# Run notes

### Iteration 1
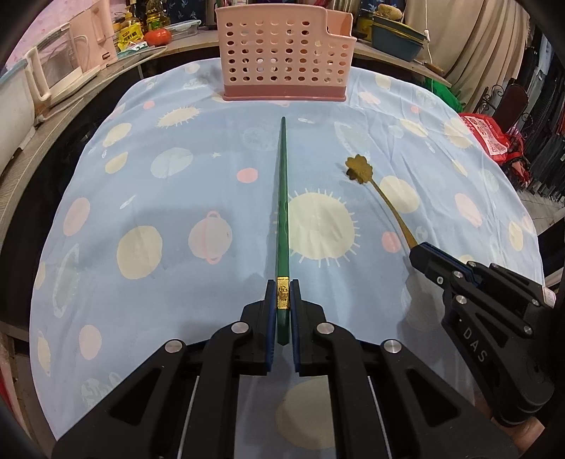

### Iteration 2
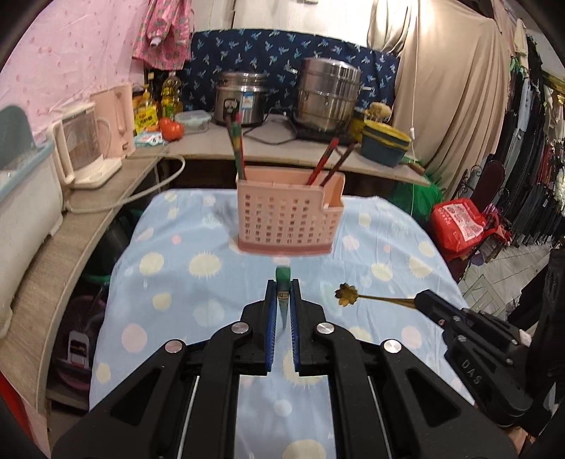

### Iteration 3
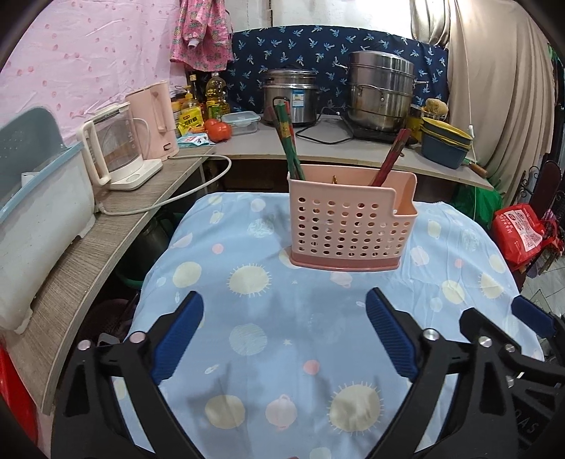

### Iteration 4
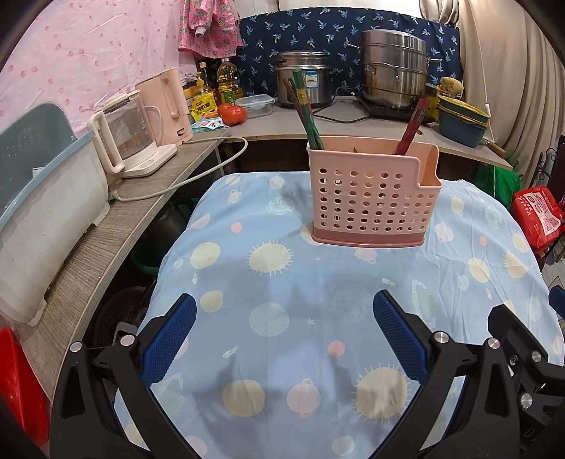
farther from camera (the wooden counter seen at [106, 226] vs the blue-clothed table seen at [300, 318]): The wooden counter.
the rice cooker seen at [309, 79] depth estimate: 0.709 meters.
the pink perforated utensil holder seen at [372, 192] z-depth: 0.252 meters.
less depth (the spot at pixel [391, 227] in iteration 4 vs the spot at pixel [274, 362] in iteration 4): The spot at pixel [274, 362] in iteration 4.
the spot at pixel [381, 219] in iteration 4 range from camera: 0.276 meters.
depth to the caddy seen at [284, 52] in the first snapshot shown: 0.212 meters.
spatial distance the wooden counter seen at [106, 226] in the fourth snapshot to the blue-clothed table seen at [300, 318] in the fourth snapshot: 0.395 meters.
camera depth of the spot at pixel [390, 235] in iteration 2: 0.483 meters.
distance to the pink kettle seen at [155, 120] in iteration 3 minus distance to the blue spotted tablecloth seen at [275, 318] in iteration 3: 0.213 meters.
